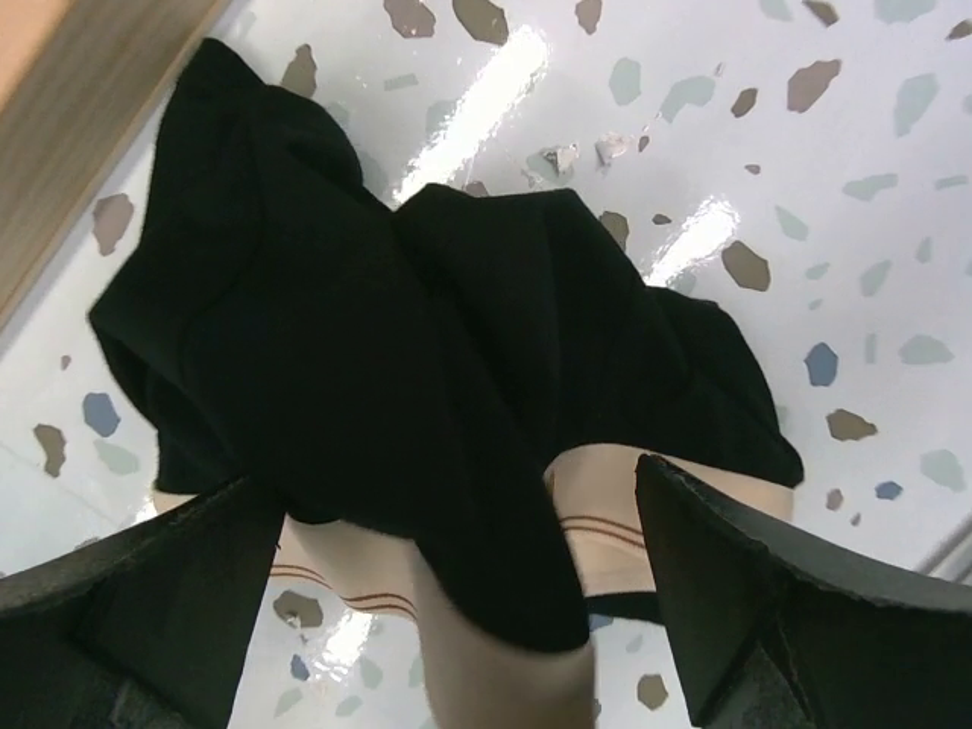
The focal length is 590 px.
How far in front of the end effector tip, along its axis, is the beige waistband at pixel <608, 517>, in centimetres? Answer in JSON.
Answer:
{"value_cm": 1}
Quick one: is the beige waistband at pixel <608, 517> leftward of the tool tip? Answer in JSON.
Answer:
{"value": false}
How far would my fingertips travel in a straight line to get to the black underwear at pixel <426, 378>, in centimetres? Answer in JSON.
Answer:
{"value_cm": 4}
